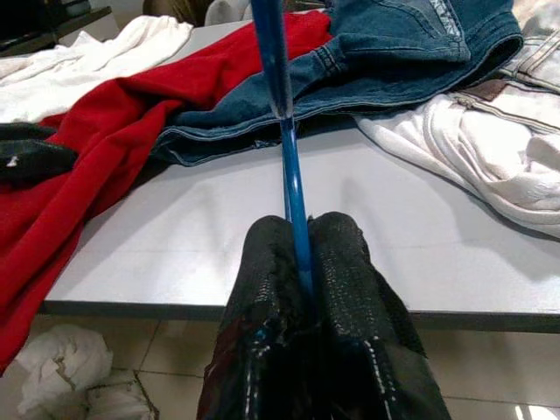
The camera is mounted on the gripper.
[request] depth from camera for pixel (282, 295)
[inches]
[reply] approx. 2.4 inches
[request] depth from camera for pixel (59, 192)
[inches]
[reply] approx. 9.3 inches
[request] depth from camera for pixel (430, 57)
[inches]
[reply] approx. 10.8 inches
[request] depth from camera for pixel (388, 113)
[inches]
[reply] approx. 11.9 inches
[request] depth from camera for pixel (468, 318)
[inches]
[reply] approx. 6.7 inches
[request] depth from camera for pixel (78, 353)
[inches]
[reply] approx. 37.1 inches
